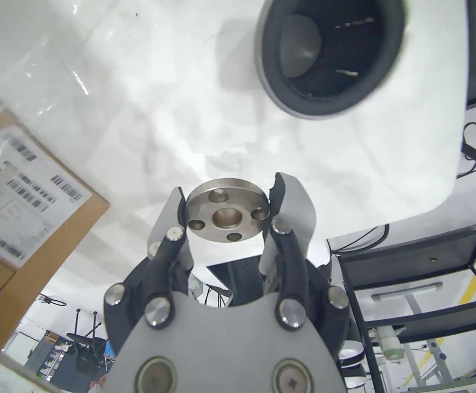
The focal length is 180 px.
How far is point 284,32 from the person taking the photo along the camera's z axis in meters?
0.10

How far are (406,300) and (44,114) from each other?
207.3cm

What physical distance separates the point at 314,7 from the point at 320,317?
0.14 m

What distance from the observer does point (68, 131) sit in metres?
0.17

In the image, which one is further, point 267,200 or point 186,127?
point 186,127

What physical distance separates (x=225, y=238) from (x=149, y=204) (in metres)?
0.13

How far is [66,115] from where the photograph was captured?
157 mm

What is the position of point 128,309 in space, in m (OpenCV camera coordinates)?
(-0.036, 0.043, 0.063)

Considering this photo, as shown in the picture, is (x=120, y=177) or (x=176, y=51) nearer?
(x=176, y=51)

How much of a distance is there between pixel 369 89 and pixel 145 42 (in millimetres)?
138

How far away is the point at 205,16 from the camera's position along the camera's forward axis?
4.09 inches

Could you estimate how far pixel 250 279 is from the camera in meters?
0.67

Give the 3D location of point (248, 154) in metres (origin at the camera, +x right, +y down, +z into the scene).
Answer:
(0.017, -0.032, 0.159)

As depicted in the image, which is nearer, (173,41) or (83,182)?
(173,41)

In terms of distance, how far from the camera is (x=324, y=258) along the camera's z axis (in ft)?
2.03

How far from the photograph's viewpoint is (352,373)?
1412 millimetres

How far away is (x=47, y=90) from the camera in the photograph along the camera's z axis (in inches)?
5.63
